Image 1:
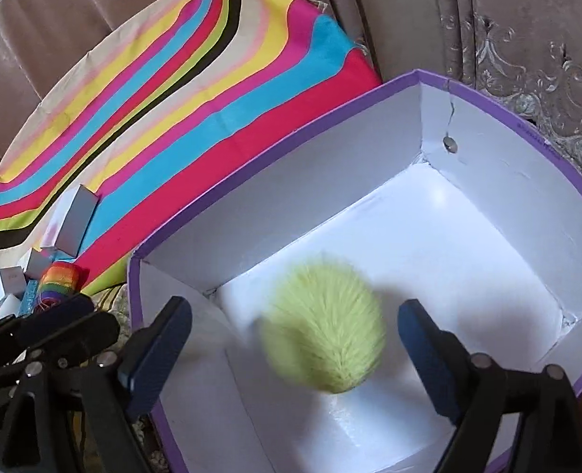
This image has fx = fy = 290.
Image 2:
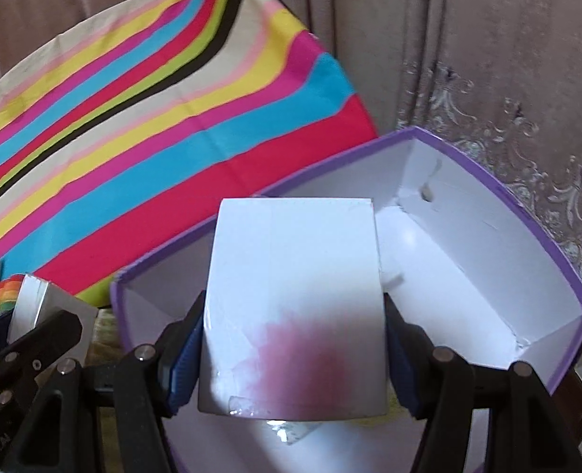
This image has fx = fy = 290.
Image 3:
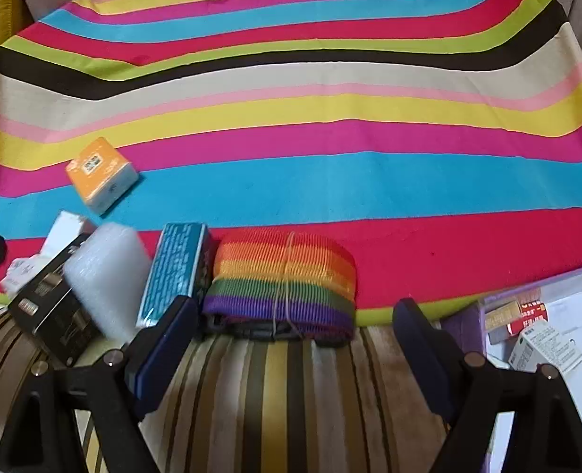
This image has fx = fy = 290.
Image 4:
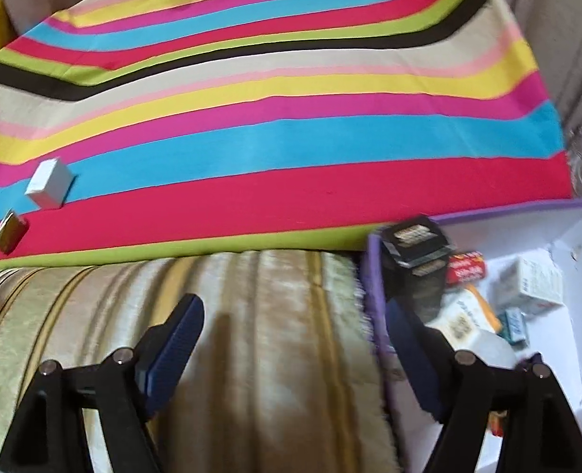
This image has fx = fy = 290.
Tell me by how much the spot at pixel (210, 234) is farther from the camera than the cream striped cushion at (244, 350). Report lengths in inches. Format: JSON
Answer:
{"value_in": 3.1}
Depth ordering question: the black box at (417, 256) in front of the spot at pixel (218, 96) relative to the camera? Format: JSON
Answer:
{"value": true}
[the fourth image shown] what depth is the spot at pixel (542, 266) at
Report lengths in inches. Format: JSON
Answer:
{"value_in": 7.8}
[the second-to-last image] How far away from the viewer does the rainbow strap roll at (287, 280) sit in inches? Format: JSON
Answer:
{"value_in": 5.4}
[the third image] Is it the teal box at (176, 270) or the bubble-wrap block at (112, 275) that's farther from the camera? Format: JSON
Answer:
{"value": "teal box"}
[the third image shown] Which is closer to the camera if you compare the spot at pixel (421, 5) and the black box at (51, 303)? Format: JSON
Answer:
{"value": "black box at (51, 303)"}
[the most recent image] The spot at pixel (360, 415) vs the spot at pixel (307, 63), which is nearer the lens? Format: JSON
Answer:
{"value": "spot at pixel (360, 415)"}
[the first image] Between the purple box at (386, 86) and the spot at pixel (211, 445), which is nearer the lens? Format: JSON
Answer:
{"value": "spot at pixel (211, 445)"}
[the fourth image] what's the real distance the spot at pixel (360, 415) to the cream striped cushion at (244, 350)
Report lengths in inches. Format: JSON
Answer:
{"value_in": 2.4}
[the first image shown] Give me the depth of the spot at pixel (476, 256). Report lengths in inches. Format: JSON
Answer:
{"value_in": 8.8}
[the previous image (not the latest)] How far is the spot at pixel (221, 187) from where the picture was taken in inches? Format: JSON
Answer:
{"value_in": 8.6}
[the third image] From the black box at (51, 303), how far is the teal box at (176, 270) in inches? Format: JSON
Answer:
{"value_in": 3.0}
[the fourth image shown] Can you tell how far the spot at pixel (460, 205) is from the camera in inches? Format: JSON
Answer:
{"value_in": 8.1}
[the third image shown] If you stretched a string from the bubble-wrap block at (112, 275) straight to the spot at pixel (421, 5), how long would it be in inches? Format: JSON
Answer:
{"value_in": 22.6}
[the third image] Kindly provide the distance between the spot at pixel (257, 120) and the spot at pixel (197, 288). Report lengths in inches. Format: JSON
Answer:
{"value_in": 6.9}
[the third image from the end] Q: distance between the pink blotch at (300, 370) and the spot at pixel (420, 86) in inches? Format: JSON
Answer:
{"value_in": 38.7}
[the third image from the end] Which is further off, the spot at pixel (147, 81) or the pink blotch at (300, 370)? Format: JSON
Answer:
{"value": "spot at pixel (147, 81)"}
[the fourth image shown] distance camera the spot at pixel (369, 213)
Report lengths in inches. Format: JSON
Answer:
{"value_in": 8.1}
